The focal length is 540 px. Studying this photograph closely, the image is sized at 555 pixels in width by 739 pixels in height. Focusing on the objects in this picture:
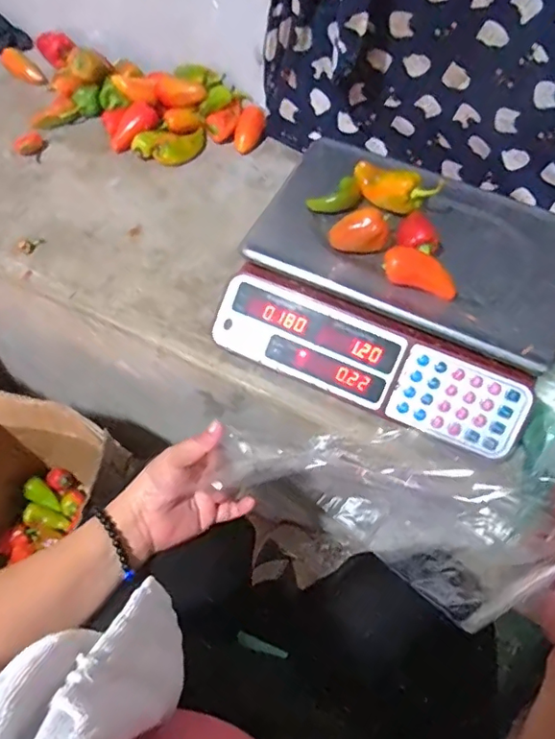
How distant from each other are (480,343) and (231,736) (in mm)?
411

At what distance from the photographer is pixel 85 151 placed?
82.0 centimetres

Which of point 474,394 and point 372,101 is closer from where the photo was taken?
point 474,394

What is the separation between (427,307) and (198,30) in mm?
637

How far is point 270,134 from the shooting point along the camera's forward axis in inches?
33.14

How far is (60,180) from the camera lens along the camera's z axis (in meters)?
0.785

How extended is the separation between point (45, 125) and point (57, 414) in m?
0.456

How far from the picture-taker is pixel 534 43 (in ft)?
1.934

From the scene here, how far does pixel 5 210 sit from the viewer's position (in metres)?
0.746

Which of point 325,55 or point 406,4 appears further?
point 325,55

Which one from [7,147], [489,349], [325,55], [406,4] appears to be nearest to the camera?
[489,349]

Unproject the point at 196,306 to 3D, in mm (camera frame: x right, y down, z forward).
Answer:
(-103, -80, 688)

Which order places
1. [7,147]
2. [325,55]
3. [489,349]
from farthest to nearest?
[7,147] → [325,55] → [489,349]

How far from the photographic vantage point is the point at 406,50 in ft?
2.160

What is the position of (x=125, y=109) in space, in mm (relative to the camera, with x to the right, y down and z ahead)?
(-232, -396, 825)

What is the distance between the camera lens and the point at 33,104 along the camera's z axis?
0.848m

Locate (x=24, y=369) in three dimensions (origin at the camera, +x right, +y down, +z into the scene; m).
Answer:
(-0.486, -0.001, 1.037)

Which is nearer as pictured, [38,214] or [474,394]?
[474,394]

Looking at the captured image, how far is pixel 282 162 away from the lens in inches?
31.92

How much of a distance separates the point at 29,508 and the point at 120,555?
1.975 feet

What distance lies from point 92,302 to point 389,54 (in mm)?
482

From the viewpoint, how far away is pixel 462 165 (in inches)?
29.29

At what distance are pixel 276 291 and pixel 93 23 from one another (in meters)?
0.664
